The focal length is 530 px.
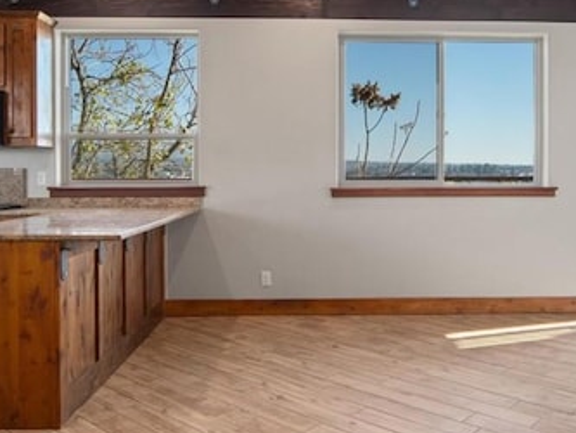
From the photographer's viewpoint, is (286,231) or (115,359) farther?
(286,231)

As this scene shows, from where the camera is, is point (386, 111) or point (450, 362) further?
point (386, 111)

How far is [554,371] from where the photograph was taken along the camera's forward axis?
3.10 meters

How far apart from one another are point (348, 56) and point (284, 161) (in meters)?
1.06

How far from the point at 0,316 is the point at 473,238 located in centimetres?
344

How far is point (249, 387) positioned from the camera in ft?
9.78

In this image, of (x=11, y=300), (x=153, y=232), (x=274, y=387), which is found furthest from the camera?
(x=153, y=232)

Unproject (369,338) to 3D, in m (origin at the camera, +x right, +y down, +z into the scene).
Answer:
(0.59, 0.86, 3.81)

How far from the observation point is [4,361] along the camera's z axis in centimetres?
255

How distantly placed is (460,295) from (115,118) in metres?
3.27

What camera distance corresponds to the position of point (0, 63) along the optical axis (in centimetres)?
415

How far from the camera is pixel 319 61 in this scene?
4330mm

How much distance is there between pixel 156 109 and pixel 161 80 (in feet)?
0.83

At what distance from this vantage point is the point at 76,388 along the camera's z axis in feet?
8.92

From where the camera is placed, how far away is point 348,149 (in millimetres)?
4528

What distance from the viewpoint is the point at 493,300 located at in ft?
14.5

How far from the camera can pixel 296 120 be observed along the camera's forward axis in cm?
436

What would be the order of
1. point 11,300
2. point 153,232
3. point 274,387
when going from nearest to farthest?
point 11,300 < point 274,387 < point 153,232

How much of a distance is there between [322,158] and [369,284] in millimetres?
1122

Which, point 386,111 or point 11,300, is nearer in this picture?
point 11,300

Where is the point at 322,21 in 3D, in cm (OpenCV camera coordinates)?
(29, -161, 431)

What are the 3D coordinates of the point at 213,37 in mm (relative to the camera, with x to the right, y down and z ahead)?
(-601, -1472, 4344)

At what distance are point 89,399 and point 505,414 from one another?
2.08m
